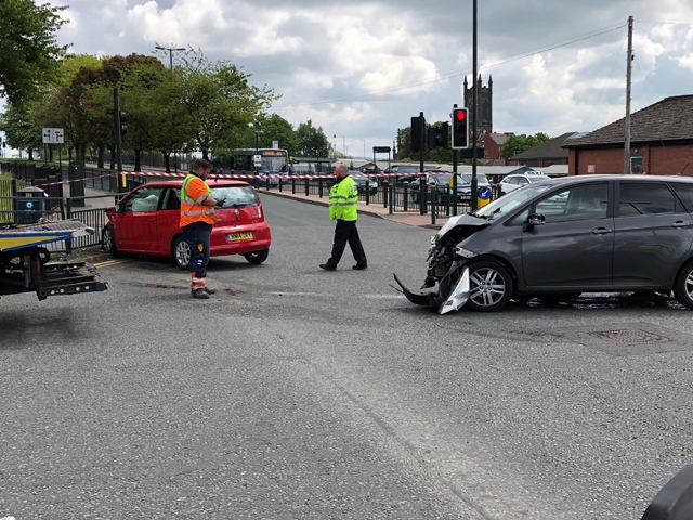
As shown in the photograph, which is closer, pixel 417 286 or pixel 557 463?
pixel 557 463

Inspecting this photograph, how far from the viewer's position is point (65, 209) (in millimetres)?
16734

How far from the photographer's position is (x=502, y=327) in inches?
313

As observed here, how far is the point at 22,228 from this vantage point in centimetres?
811

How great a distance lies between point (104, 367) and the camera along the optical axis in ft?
20.8

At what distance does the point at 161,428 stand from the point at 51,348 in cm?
285

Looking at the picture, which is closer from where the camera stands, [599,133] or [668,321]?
[668,321]

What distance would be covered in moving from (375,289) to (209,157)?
47152 mm

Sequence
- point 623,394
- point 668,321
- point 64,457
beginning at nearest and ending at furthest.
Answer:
point 64,457
point 623,394
point 668,321

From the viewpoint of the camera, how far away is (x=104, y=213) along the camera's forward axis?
16.0 metres

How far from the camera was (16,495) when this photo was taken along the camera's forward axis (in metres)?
3.80

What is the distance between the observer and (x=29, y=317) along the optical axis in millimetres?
8656

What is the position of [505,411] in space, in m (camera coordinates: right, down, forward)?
(1.08, 1.03, 5.11)

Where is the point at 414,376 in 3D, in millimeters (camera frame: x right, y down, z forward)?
(541, 930, 5988)

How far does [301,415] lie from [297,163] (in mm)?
65770

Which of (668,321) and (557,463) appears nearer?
(557,463)

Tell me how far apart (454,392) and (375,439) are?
116 centimetres

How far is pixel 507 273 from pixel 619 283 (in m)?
1.35

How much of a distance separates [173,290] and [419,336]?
4385 millimetres

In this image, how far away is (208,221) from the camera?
993cm

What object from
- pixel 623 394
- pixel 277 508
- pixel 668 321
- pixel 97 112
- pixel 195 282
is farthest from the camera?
pixel 97 112

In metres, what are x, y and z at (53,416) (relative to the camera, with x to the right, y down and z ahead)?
(-1.98, 1.06, 5.06)

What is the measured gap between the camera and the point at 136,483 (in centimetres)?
393
